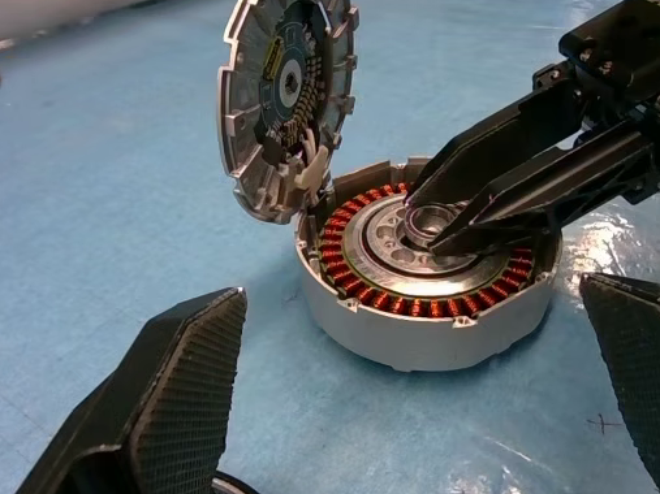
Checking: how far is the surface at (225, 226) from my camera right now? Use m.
0.258 m from the camera.
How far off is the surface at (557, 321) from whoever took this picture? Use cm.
The surface at (557, 321) sits about 19.9 cm away.
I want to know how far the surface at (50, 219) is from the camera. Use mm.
It's about 271 mm away.
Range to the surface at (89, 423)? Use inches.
About 2.6 in from the camera.
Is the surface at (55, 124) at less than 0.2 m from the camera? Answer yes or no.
no
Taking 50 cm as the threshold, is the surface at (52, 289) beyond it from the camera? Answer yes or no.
no
